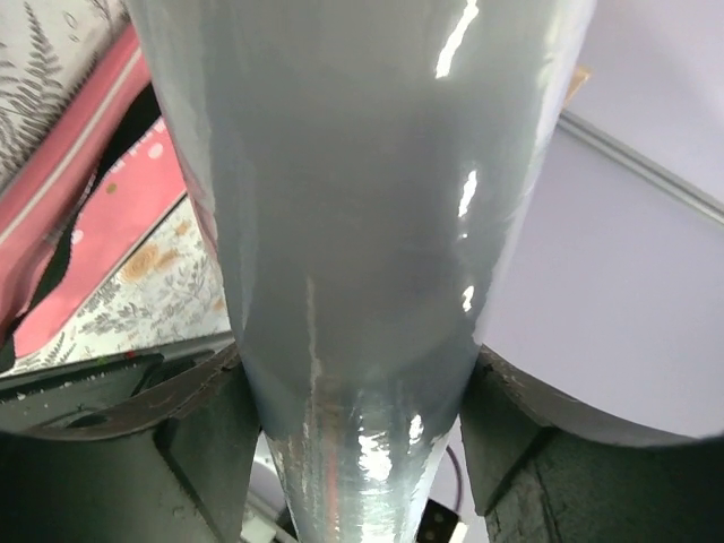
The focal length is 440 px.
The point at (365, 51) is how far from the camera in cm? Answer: 5.1 centimeters
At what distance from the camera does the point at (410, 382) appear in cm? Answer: 9.5 centimeters
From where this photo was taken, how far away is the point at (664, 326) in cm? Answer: 86.6 centimeters
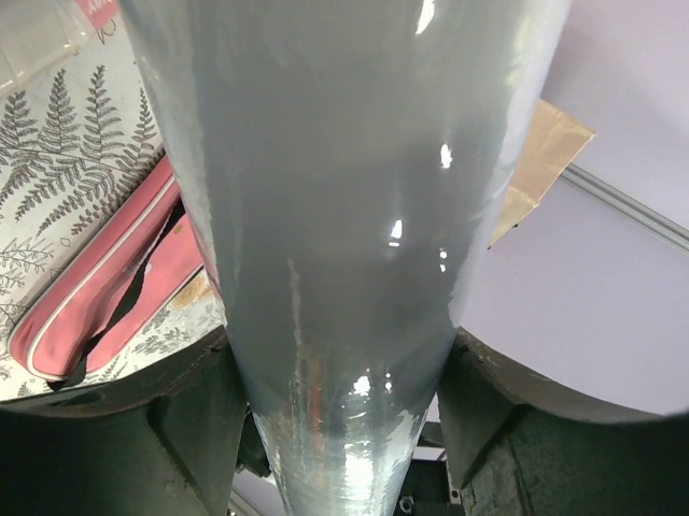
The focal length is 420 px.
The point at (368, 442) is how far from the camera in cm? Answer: 11.6 centimeters
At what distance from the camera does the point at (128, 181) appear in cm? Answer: 27.0 centimeters
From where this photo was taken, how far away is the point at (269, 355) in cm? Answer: 9.3 centimeters
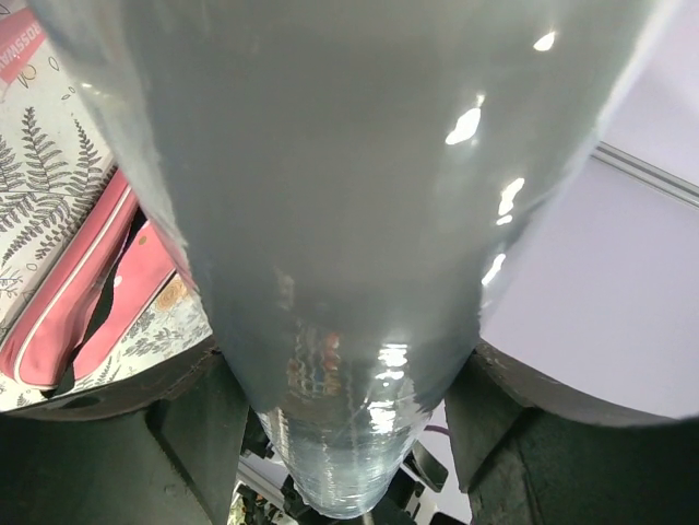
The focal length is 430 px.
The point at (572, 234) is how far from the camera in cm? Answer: 90.0 centimeters
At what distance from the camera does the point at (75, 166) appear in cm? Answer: 27.5 centimeters
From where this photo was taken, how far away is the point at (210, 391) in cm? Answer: 9.7 centimeters
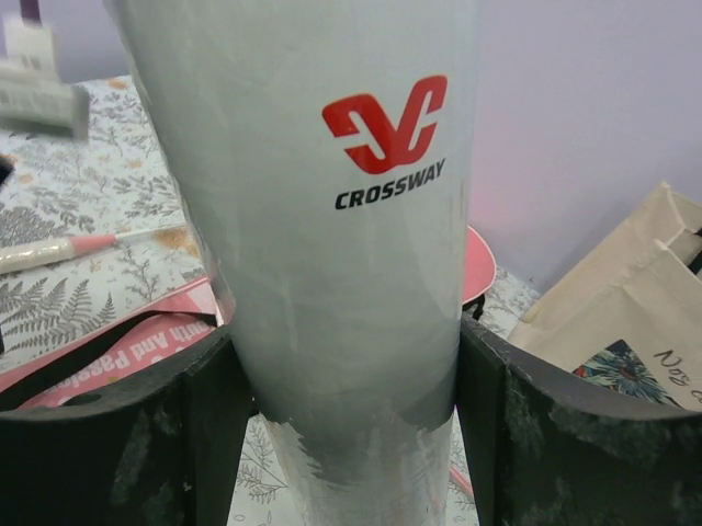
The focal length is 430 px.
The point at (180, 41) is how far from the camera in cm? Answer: 6.7 centimeters
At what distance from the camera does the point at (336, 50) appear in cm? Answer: 6.5 centimeters
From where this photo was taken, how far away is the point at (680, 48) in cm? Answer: 47.3 centimeters
